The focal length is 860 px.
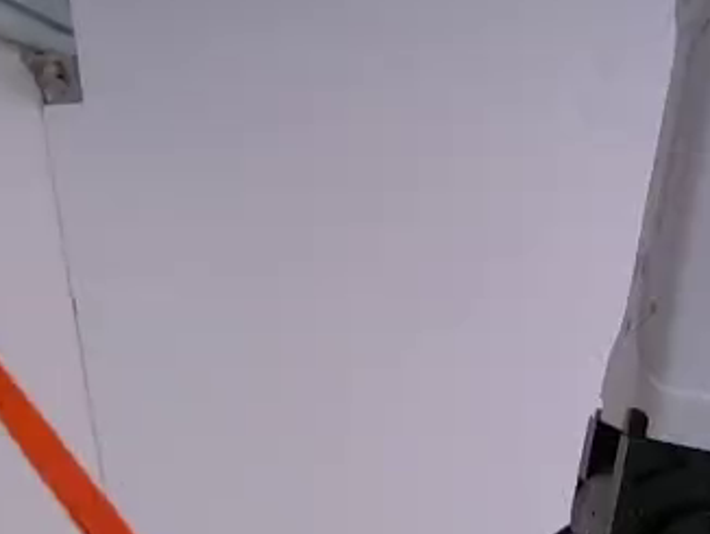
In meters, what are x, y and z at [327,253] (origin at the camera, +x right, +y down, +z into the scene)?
(-0.025, -0.011, 0.820)

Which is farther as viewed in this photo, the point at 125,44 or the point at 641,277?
the point at 125,44

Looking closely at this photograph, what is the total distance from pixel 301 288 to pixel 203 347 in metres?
0.112

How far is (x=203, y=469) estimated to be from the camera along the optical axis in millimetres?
845

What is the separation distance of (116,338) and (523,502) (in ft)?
1.424

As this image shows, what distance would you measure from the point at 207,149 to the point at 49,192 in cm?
15.2

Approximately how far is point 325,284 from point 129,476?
278mm

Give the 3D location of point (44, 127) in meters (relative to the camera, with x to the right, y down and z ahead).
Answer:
(-0.286, -0.126, 0.820)

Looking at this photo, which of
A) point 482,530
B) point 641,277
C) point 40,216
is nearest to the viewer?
point 641,277

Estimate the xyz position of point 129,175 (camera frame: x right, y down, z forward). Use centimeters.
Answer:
(-21.0, -8.3, 82.4)

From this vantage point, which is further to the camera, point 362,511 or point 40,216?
point 362,511

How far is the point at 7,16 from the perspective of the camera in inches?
27.16

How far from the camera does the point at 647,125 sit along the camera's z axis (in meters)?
0.796

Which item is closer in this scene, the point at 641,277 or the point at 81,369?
the point at 641,277

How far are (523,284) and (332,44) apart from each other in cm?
28.2

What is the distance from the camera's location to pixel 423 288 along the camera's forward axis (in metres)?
0.819

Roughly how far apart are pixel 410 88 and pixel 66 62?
31.2cm

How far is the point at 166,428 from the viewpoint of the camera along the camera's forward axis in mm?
843

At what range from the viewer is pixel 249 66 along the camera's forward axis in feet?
2.659

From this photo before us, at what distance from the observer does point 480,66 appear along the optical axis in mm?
800

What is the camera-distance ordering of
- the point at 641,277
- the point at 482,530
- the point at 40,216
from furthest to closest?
the point at 482,530 → the point at 40,216 → the point at 641,277

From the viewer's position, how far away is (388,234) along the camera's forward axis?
2.676ft

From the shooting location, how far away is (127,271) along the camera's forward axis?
83.1 cm
